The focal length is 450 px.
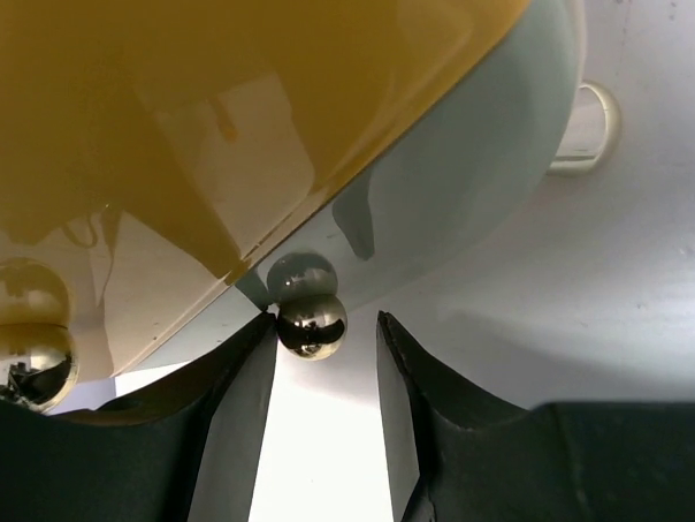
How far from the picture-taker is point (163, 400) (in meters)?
0.077

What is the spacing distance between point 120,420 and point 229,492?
0.038 metres

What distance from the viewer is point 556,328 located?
140mm

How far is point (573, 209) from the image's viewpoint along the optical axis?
0.136m

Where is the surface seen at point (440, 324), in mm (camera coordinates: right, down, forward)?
(37, 25, 178)

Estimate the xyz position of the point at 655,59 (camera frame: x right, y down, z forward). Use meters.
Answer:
(0.081, -0.053, 0.118)

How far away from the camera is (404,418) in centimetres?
8.2

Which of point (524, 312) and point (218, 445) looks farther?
point (524, 312)

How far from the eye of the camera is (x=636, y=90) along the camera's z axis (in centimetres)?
12.2

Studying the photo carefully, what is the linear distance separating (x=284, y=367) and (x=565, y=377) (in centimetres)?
17.7

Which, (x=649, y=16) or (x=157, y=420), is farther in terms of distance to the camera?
(x=649, y=16)

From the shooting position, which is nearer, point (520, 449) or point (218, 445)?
point (520, 449)

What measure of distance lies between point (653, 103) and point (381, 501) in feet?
0.622

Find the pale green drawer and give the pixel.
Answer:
[472,164]

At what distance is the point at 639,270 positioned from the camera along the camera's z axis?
12.2 cm

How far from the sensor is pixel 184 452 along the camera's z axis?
2.48 inches

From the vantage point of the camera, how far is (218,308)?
5.27 inches

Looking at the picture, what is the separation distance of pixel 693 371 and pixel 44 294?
15.4 centimetres
